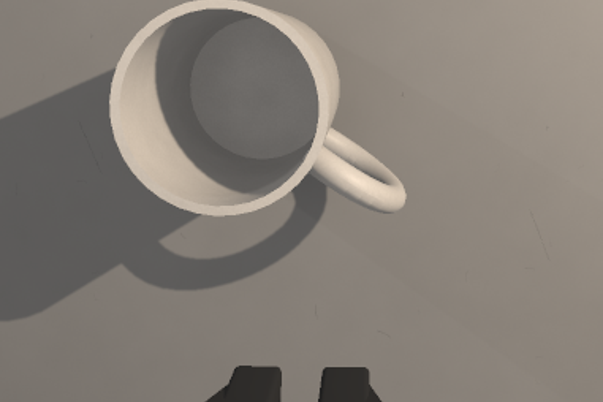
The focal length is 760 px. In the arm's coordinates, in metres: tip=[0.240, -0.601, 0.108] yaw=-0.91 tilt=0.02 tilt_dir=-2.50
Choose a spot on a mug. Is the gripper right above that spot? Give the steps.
Mug: at (236, 113)
Going straight down, the gripper lands at: (340, 176)
Offset right in the picture ≈ -0.045 m
Offset up in the picture ≈ 0.027 m
Picture right, in the arm's axes = (cos(yaw), sin(yaw)) = (cos(-0.91), sin(-0.91)) = (0.614, -0.790)
Picture up, in the arm's axes = (-sin(yaw), cos(yaw)) = (0.790, 0.614)
Move = offset right · picture right + offset up · picture up = -0.045 · (0.614, -0.790) + 0.027 · (0.790, 0.614) = (-0.006, 0.052) m
Goal = tip + move = (0.240, -0.601) + (-0.006, 0.052) = (0.234, -0.549) m
Length of the move = √((-0.006)² + 0.052²) = 0.052 m
Lined up (within 0.02 m)? 0.052 ≥ 0.02, so no
